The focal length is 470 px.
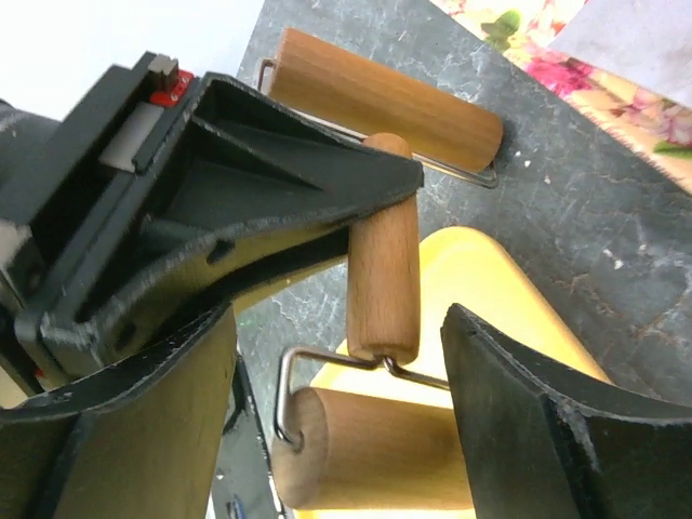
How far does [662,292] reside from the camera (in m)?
0.159

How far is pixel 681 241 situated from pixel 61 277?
0.606 ft

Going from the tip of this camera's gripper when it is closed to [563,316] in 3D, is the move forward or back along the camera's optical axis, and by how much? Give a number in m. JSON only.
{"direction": "forward", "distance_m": 0.038}

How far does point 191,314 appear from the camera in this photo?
0.133 m

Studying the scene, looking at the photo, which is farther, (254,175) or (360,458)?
(254,175)

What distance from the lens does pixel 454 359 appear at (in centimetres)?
13.3

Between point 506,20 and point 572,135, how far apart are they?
72 mm

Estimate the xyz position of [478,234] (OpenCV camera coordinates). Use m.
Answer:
(0.059, -0.011, 0.210)

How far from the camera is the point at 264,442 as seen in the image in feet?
1.242

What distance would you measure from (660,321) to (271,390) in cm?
28.6

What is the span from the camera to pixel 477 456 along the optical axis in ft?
0.365

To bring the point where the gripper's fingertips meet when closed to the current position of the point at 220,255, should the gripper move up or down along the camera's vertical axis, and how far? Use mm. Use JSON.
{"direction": "up", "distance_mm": 18}

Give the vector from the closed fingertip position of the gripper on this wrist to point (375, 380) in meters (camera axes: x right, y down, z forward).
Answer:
(0.020, 0.053, 0.121)

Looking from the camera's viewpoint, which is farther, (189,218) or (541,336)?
(541,336)

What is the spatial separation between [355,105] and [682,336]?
0.147 m

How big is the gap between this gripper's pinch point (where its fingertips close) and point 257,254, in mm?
32

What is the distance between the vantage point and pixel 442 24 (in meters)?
0.262

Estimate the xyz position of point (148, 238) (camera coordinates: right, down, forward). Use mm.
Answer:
(-51, -5, 120)

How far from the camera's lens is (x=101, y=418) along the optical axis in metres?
0.066

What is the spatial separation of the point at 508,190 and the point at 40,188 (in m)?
0.182

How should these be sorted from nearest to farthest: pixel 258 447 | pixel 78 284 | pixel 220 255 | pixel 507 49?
pixel 78 284 → pixel 220 255 → pixel 507 49 → pixel 258 447

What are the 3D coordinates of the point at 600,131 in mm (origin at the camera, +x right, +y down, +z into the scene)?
(100, -50, 183)

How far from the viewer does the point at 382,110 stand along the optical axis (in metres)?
0.200

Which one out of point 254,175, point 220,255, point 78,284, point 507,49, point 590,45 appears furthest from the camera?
point 507,49

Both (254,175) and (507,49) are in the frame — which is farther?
(507,49)

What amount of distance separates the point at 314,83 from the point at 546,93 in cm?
10.2

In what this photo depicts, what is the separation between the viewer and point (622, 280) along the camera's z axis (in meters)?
0.170
